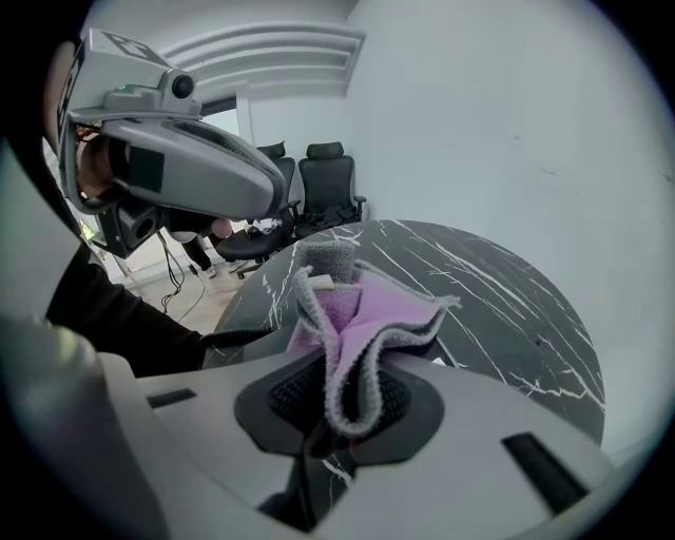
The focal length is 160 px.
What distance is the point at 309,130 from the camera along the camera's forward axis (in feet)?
4.049

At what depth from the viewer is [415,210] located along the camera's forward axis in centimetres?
81.7

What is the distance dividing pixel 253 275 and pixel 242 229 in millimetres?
1213

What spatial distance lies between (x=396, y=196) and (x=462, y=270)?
0.794 m

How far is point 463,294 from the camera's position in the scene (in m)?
0.253

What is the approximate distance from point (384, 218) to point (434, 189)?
46.7cm

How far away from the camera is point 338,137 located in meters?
1.319

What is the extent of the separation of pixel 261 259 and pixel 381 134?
1308mm

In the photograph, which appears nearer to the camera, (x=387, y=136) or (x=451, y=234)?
(x=451, y=234)

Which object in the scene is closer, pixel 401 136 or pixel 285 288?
pixel 285 288

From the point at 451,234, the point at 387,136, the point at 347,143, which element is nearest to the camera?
the point at 451,234

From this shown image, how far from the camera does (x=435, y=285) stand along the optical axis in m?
0.278

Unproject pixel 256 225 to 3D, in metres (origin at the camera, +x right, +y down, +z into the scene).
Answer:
(-0.679, -0.350, 1.183)

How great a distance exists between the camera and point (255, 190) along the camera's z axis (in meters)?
0.062

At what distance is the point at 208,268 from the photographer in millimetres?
1435

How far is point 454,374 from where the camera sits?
0.053 m

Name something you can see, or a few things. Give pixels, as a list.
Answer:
- cloth (359, 328)
- dark coiled cord (227, 339)

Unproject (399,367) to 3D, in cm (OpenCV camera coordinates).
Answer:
(2.9, 4.9, 6.9)
